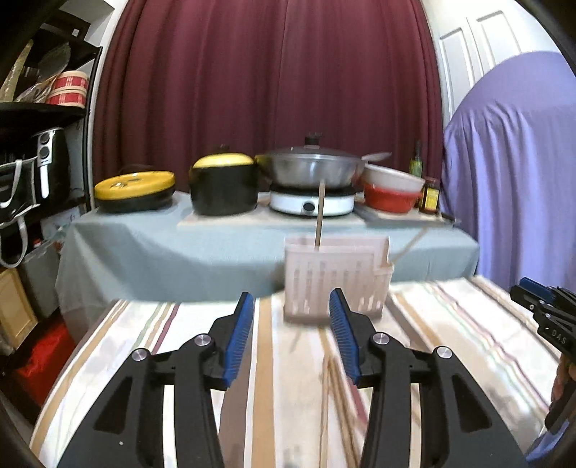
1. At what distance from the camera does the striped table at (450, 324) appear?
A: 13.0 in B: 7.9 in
A
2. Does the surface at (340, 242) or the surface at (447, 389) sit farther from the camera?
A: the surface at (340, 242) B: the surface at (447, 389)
A
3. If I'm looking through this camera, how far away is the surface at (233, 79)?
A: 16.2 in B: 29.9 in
B
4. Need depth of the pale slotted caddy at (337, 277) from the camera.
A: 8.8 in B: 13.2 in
B
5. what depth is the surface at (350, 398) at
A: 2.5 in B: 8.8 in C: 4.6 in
B
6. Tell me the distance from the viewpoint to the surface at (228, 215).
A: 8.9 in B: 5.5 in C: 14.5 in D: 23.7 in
D
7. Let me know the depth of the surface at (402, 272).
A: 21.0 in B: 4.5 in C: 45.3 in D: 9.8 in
A
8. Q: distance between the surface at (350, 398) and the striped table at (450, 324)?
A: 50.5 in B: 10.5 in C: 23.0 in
B
